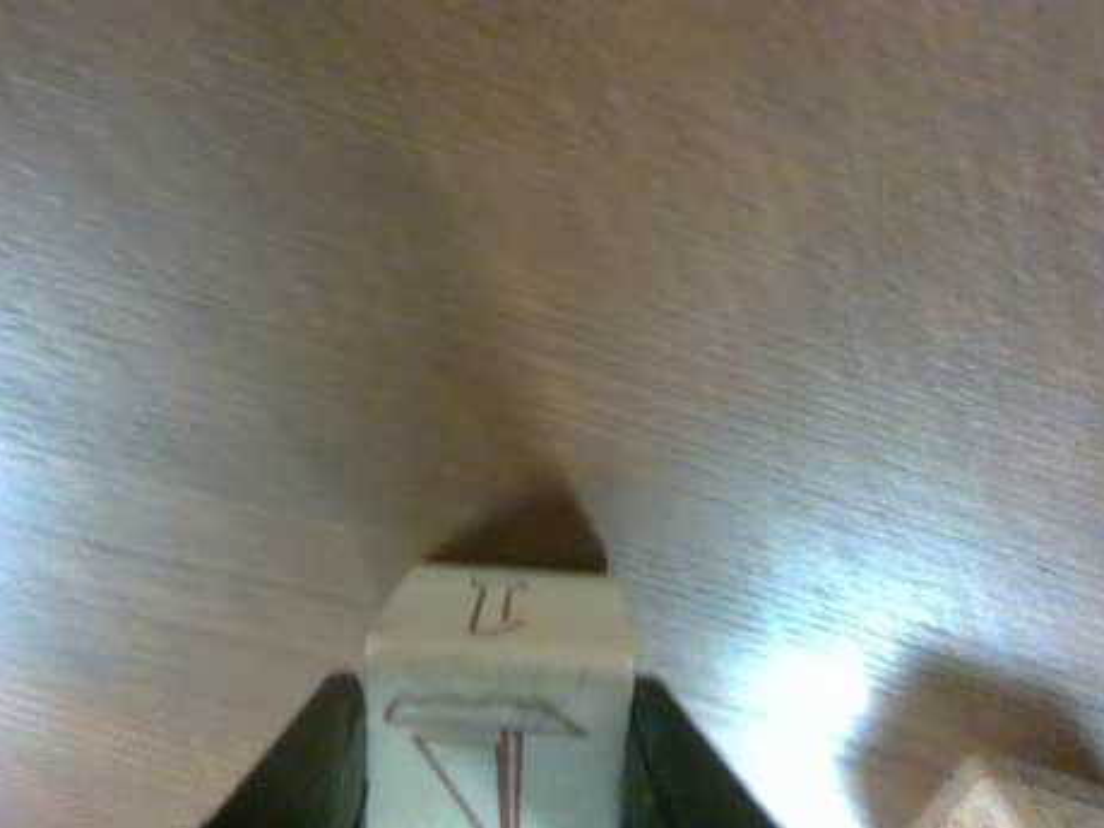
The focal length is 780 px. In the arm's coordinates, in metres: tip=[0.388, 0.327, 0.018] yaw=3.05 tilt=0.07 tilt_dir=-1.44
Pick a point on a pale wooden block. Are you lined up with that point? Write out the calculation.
Pale wooden block: pixel (499, 631)
Where the gripper would land: (489, 717)
Offset right in the image ≈ 0.002 m
Offset up in the image ≈ 0.013 m
Image right, in the arm's axes = (cos(yaw), sin(yaw)) = (cos(3.05), sin(3.05)) = (-0.996, 0.091)
Image up, in the arm's axes = (-sin(yaw), cos(yaw)) = (-0.091, -0.996)
Move = offset right × image right + offset up × image up = 0.002 × (-0.996, 0.091) + 0.013 × (-0.091, -0.996) = (-0.003, -0.013) m
Target = tip + move = (0.388, 0.327) + (-0.003, -0.013) = (0.385, 0.314) m
Distance to move = √((-0.003)² + (-0.013)²) = 0.013 m
Lined up (within 0.02 m)? 0.013 < 0.02, so yes
